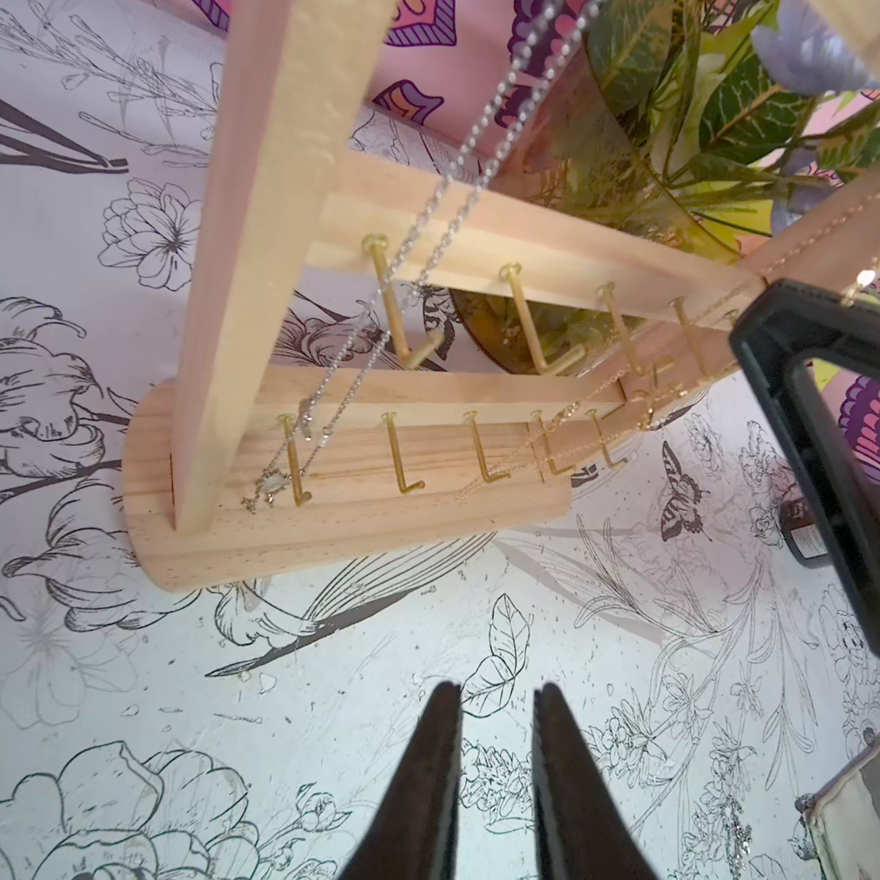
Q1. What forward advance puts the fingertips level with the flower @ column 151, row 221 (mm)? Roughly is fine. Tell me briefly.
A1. The flower @ column 151, row 221: 218 mm.

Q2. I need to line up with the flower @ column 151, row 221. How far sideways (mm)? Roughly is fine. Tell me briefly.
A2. Something like 185 mm to the left.

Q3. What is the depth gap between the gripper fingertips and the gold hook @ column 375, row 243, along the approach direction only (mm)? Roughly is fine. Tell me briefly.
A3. 56 mm more.

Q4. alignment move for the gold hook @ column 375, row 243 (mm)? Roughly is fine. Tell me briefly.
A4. 29 mm to the left and 73 mm up, roughly.

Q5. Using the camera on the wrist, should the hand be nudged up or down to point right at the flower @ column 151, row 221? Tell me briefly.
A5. Up, in the camera frame.

